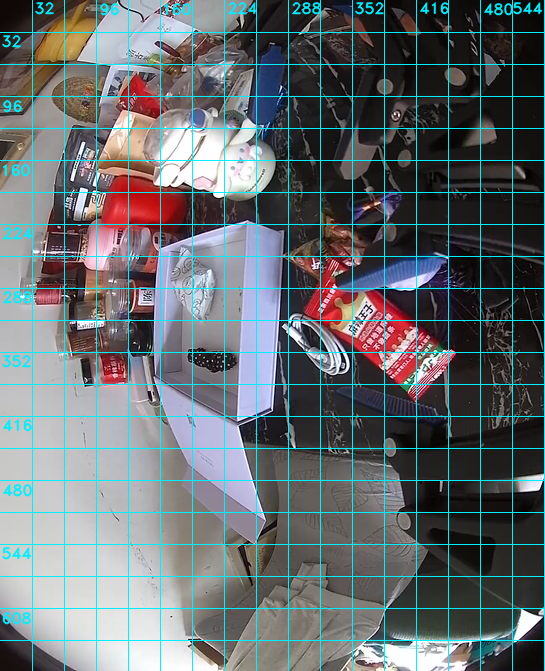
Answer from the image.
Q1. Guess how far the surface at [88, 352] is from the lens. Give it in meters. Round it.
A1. 0.45 metres.

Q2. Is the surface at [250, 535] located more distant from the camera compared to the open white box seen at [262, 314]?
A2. Yes.

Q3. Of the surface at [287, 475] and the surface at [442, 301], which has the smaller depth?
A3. The surface at [442, 301].

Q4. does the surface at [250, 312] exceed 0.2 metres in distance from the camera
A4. Yes.

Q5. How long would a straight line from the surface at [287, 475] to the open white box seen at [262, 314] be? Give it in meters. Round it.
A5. 0.59 metres.

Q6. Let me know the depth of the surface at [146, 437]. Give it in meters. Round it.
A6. 0.55 metres.

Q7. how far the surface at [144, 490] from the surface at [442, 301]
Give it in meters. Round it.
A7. 0.70 metres.

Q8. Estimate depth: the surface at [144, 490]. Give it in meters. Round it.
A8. 0.51 metres.

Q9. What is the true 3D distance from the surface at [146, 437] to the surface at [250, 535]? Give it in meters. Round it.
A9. 0.35 metres.

